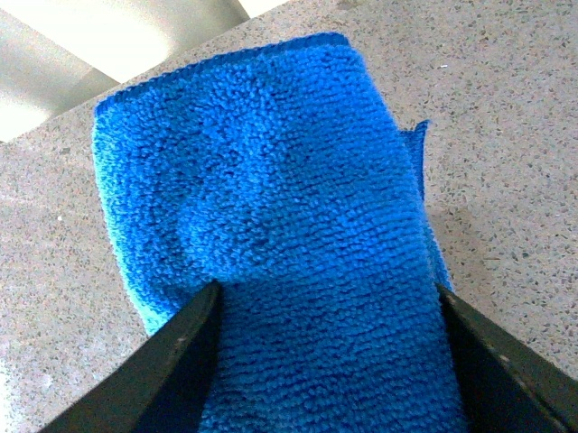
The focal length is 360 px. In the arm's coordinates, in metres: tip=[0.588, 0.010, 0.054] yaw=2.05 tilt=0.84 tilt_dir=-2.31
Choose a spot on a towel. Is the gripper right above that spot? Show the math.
Towel: pixel (270, 225)
Where the gripper would land: (320, 297)
Offset right in the picture ≈ -0.007 m
Offset up in the picture ≈ 0.016 m
Picture right, in the arm's axes = (cos(yaw), sin(yaw)) = (cos(2.05), sin(2.05)) = (-0.461, 0.887)
Picture up, in the arm's axes = (-sin(yaw), cos(yaw)) = (-0.887, -0.461)
Move = offset right * picture right + offset up * picture up = -0.007 * (-0.461, 0.887) + 0.016 * (-0.887, -0.461) = (-0.011, -0.014) m
New position = tip + move = (0.588, 0.010) + (-0.011, -0.014) = (0.577, -0.004) m
Length of the move = sqrt((-0.011)^2 + (-0.014)^2) = 0.018 m
Lined up (within 0.02 m)? 0.018 < 0.02, so yes
